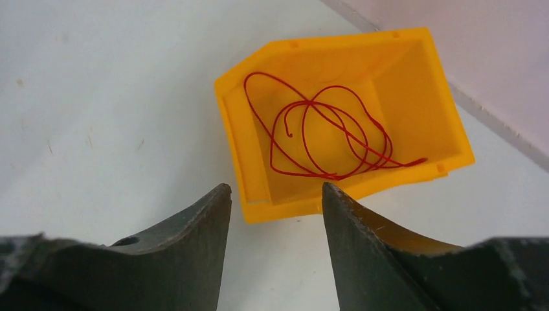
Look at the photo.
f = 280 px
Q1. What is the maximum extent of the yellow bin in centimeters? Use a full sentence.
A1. The longest side of the yellow bin is approximately 18.2 centimetres.

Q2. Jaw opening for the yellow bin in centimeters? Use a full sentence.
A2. The yellow bin measures 11.9 centimetres across.

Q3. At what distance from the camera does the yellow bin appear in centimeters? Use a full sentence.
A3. The scene depth at the yellow bin is 25.9 centimetres.

